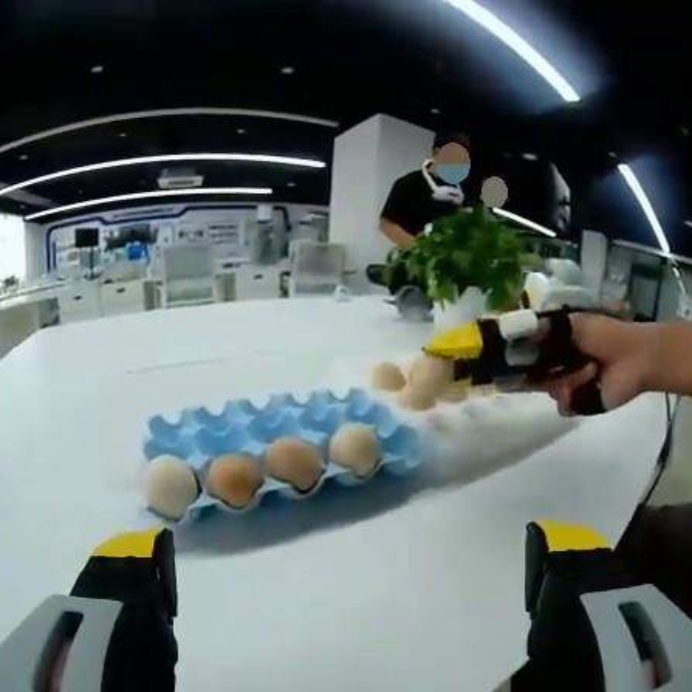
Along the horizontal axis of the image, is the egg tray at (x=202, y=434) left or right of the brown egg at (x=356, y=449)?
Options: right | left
left
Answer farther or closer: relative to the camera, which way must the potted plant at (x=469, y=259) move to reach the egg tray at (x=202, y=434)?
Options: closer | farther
closer
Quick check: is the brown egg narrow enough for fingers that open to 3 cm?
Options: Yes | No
No
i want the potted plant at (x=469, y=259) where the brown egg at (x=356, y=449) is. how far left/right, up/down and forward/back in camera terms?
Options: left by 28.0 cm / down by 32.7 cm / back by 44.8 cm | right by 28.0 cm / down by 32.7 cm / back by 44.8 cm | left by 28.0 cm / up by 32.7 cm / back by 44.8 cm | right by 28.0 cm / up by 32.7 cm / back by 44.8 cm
left by 28.0 cm / down by 32.7 cm / back by 44.8 cm
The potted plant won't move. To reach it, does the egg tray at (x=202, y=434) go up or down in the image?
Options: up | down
up
